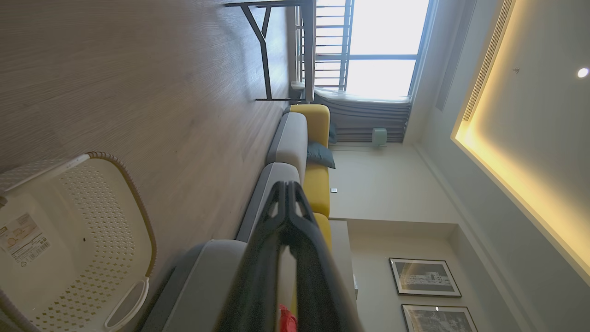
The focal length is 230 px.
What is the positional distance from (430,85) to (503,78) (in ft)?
3.654

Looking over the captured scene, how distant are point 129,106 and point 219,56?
2.166 ft

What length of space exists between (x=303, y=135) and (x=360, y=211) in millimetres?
1126

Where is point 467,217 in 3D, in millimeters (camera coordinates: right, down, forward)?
(1966, 670, 2479)

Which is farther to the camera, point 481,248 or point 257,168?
point 481,248

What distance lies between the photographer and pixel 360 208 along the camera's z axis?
2709 mm

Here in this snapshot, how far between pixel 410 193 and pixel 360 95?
1791 mm

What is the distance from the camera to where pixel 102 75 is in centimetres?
52.2

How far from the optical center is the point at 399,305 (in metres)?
1.996

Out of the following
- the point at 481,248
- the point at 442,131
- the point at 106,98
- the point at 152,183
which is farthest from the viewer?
the point at 442,131

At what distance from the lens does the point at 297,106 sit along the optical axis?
3.067 meters

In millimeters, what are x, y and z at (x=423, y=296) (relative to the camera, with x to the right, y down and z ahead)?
(1226, 1302, 2057)

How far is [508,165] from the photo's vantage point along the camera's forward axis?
2182 millimetres

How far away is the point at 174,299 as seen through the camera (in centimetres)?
63.1

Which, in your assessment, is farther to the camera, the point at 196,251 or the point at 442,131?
the point at 442,131

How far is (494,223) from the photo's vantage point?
7.095 ft

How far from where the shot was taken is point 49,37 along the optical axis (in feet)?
1.328

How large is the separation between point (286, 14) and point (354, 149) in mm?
2272

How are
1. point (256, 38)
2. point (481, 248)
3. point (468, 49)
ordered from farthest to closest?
1. point (468, 49)
2. point (481, 248)
3. point (256, 38)

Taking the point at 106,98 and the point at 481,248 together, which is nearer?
the point at 106,98

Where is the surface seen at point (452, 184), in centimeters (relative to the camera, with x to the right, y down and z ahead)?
(209.2, 34.1, 289.4)

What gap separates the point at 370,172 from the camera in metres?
3.314

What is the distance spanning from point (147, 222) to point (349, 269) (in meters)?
2.004
